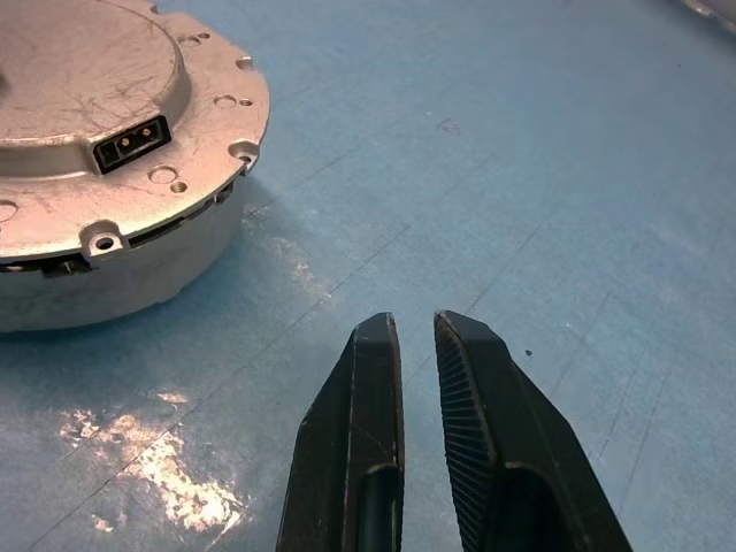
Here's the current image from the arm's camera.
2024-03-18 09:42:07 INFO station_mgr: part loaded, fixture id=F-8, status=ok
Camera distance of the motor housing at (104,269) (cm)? about 9.8 cm
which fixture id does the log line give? the fixture id is F-8.
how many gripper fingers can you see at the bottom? two fingers
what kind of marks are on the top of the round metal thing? it has scratches and scuff marks all over it.
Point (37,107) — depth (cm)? about 9.2 cm
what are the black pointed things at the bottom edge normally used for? they're used for gripping and picking things up.
